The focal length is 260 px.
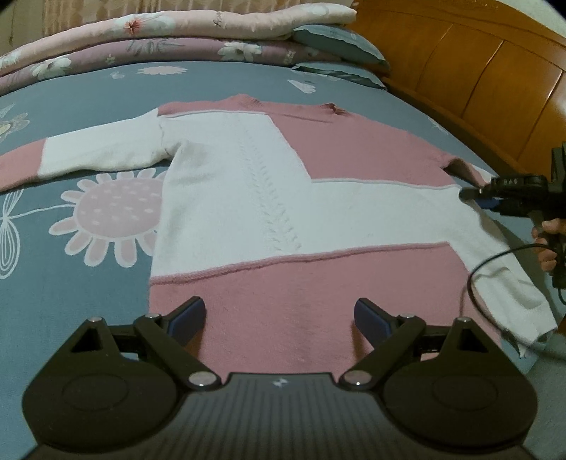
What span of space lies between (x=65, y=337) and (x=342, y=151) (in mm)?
361

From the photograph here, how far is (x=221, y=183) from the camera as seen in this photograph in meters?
0.236

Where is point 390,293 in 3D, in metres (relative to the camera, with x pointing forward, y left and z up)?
(0.185, -0.083, -0.041)

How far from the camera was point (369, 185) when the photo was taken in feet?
0.943

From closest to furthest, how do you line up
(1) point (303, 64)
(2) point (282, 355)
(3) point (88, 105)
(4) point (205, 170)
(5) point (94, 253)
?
(2) point (282, 355), (5) point (94, 253), (4) point (205, 170), (3) point (88, 105), (1) point (303, 64)

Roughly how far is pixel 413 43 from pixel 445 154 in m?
0.794

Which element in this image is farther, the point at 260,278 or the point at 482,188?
the point at 482,188

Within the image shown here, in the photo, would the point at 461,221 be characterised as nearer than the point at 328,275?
No

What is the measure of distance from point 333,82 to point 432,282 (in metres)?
0.794

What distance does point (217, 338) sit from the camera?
5.40 inches

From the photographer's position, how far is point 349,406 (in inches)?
1.97

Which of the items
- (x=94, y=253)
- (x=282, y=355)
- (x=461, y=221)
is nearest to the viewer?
(x=282, y=355)

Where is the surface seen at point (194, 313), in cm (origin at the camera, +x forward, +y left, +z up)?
(12.6, 4.3, -3.8)

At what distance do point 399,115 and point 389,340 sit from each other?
74.1cm

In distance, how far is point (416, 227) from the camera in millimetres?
252

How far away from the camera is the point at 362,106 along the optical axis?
588 mm

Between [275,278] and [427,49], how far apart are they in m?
1.117

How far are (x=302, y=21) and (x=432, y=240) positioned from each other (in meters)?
0.934

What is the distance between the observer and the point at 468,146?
643 millimetres

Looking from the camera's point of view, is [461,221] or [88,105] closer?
[461,221]

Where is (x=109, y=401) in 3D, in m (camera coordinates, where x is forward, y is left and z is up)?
(0.044, 0.040, -0.038)

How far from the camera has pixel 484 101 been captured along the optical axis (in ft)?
1.826

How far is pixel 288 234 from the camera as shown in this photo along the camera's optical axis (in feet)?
0.675
